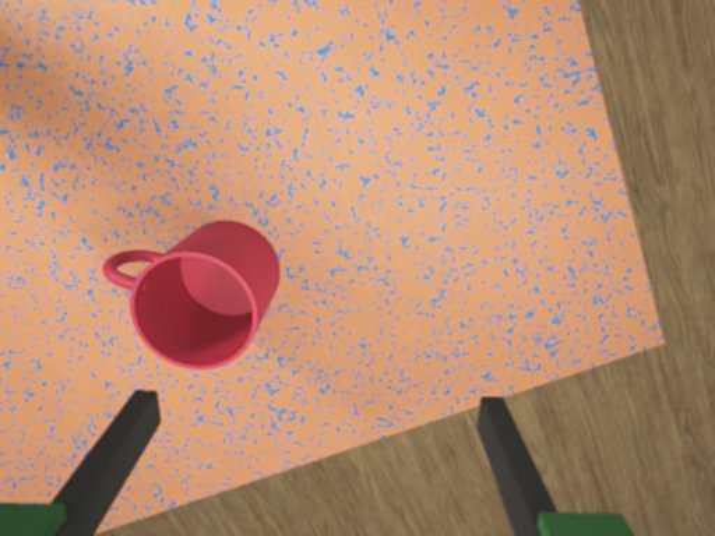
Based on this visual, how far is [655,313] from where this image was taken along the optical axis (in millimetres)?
441

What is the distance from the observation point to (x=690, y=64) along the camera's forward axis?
106.1cm

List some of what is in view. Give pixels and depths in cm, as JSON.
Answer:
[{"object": "mug", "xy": [201, 293], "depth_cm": 43.9}]

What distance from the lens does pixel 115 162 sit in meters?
0.409

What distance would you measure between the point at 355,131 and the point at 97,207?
0.227 meters

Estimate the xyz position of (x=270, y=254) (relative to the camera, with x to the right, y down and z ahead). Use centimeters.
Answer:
(-7.2, -1.1, 41.3)

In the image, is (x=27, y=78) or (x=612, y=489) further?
(x=612, y=489)

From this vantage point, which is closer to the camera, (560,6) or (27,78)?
(560,6)

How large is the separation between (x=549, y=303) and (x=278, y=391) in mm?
262

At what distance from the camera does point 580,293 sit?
43.6cm

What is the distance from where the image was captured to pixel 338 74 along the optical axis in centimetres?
38.4

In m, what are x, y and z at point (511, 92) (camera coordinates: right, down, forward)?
(0.120, -0.136, 0.385)

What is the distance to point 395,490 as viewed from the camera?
143.2 centimetres

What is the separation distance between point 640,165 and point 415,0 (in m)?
0.970

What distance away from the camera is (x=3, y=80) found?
390 mm

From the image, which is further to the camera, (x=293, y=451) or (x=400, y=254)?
(x=293, y=451)

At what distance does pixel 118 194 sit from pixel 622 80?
42.12 inches

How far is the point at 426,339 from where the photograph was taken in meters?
0.453
